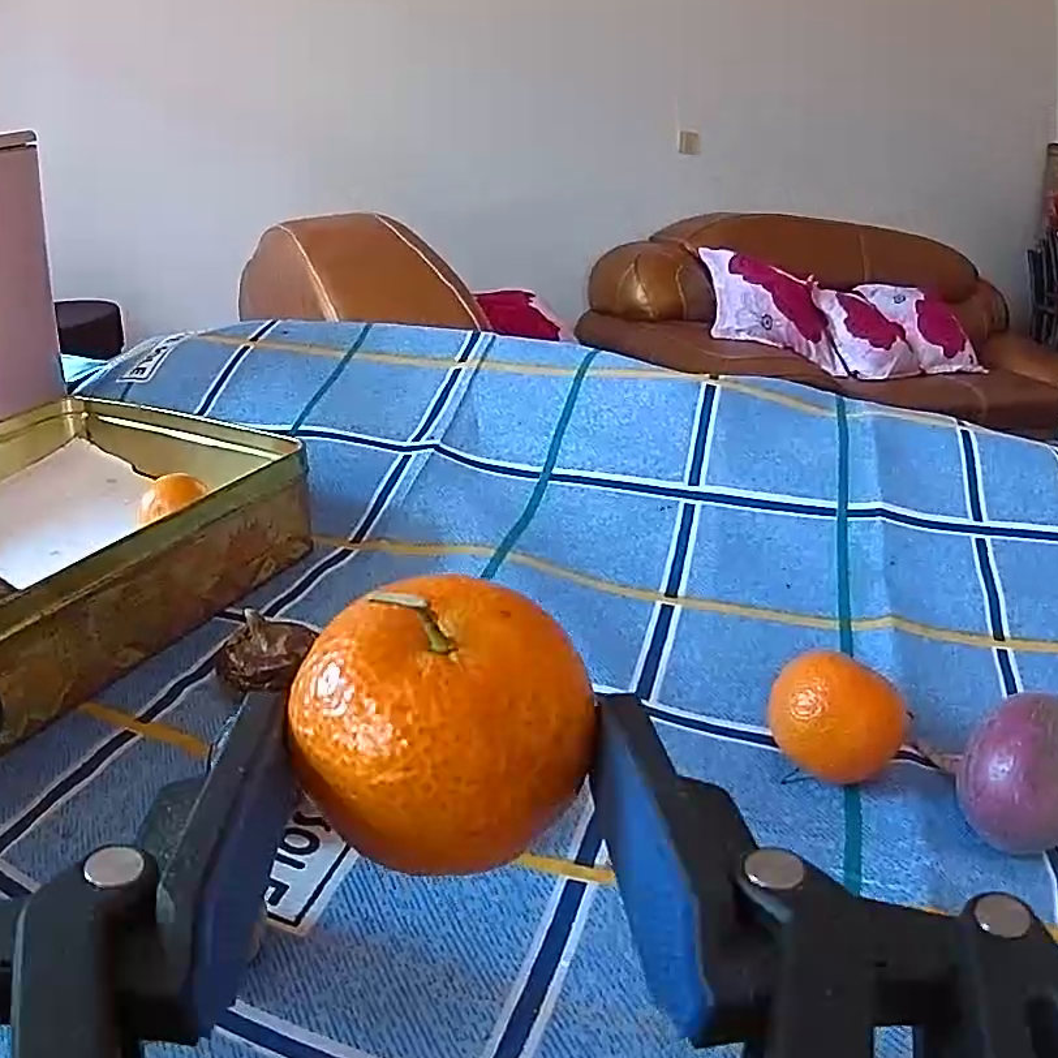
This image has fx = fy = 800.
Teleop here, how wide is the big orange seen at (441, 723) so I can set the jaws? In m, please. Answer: around 0.042 m
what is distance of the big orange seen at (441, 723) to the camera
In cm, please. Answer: around 9.9 cm
